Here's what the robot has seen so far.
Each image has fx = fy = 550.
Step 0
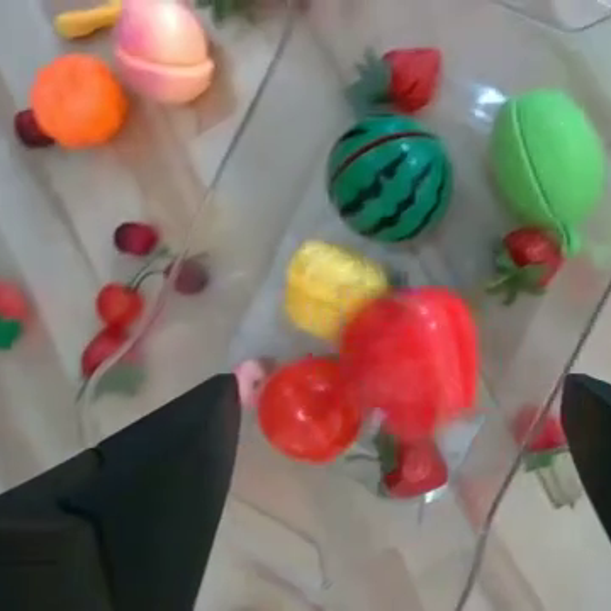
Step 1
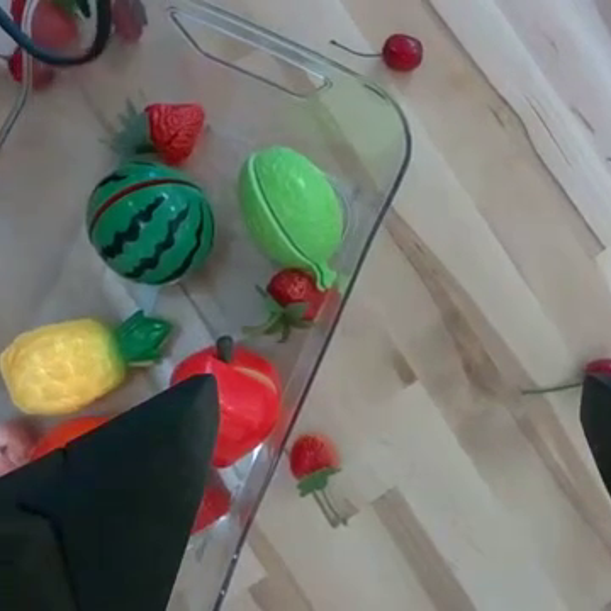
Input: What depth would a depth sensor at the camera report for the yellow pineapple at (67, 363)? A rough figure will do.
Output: 26 cm
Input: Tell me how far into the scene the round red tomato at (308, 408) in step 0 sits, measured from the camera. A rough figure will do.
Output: 27 cm
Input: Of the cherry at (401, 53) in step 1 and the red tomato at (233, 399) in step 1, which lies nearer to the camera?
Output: the red tomato
